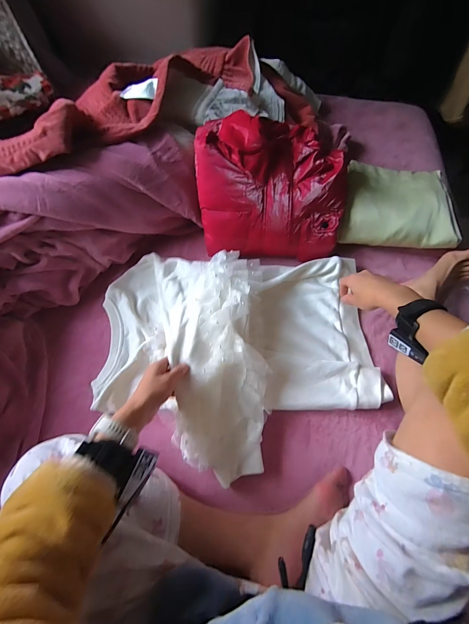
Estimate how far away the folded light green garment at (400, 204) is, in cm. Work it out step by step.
Opposite edges: (337, 238), (461, 237)
Physical size ≈ 31.4 cm
Size in pixels = sqrt((461 - 337)^2 + (238 - 237)^2) = 124 px
Focal length ≈ 290 px
Depth = focal length * physical size / size in pixels = 290 * 31.4 / 124 = 73.4 cm
